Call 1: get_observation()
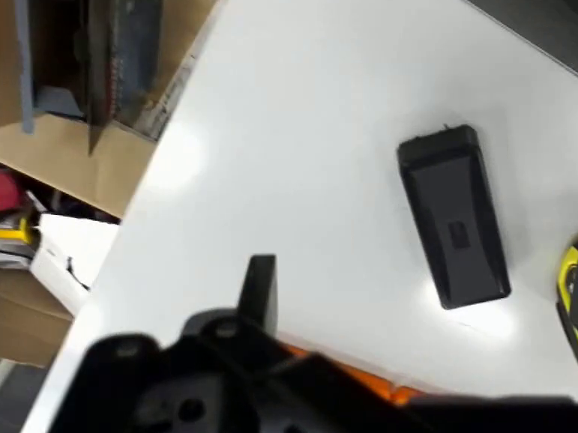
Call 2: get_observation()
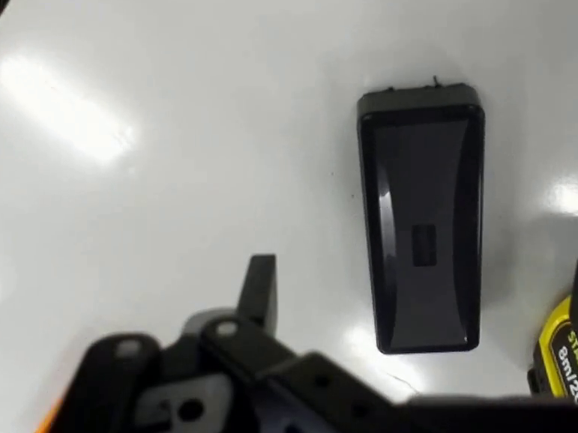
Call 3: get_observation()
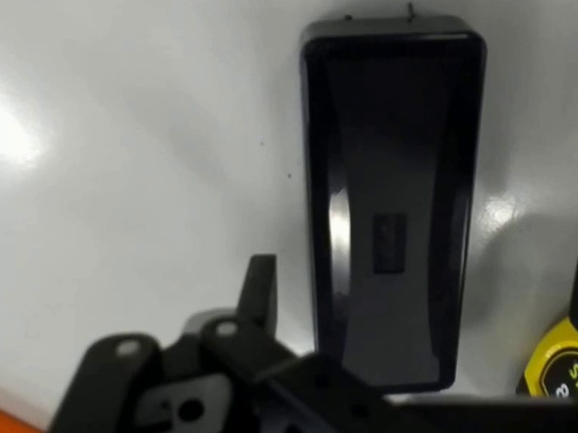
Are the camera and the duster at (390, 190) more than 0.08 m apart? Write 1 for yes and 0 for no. 1
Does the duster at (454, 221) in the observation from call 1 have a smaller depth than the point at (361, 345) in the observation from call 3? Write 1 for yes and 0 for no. 0
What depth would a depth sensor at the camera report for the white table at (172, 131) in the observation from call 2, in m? 0.250 m
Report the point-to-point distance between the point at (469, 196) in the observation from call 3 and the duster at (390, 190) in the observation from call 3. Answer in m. 0.023 m
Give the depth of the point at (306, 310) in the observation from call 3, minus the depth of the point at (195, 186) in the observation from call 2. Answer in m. -0.054 m
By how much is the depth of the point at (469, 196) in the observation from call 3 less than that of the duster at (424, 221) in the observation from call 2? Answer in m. 0.070 m
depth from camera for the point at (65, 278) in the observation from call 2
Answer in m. 0.302 m
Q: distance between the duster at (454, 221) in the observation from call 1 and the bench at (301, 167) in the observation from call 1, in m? 0.103 m
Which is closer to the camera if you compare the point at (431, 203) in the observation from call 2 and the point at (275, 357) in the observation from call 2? the point at (275, 357) in the observation from call 2
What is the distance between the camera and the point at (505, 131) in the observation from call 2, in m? 0.228 m
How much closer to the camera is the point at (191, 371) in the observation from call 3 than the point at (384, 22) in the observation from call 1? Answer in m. 0.186 m
